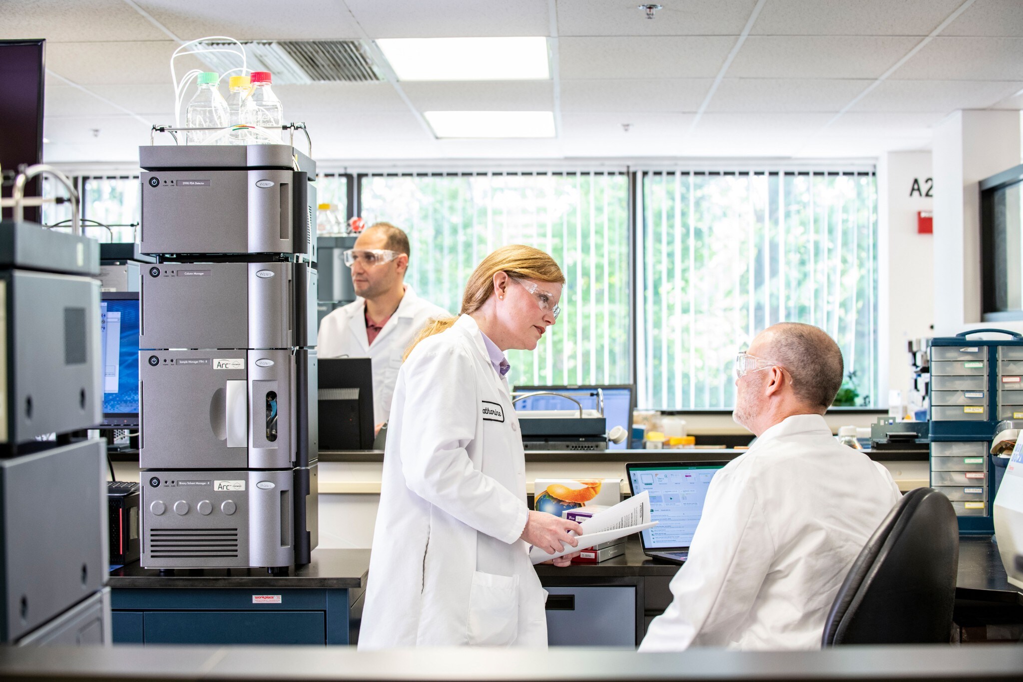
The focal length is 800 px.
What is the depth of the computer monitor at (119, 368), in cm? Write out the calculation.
Edge pixels: (120, 292), (119, 428)
True size ≈ 36.0 cm
Apparent size = √((120 − 119)² + (428 − 292)²) = 136 px
Depth = focal length × true size ÷ apparent size = 800 × 36.0 ÷ 136 = 211.8 cm
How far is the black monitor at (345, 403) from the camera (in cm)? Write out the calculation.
Edge pixels: (345, 358), (346, 450)
True size ≈ 28.0 cm
Apparent size = √((346 − 345)² + (450 − 358)²) = 92 px
Depth = focal length × true size ÷ apparent size = 800 × 28.0 ÷ 92 = 243.5 cm
